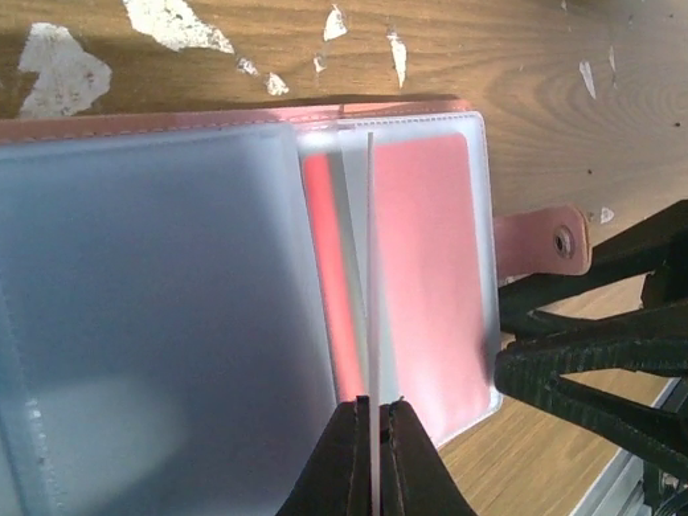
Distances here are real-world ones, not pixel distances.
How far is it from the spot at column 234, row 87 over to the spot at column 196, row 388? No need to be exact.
62 mm
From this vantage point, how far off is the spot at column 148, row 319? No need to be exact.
89 mm
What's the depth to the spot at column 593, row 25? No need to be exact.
237 mm
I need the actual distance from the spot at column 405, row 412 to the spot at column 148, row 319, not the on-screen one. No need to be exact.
46 mm
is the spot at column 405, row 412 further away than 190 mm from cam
Nope
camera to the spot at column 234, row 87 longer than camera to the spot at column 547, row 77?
Nope
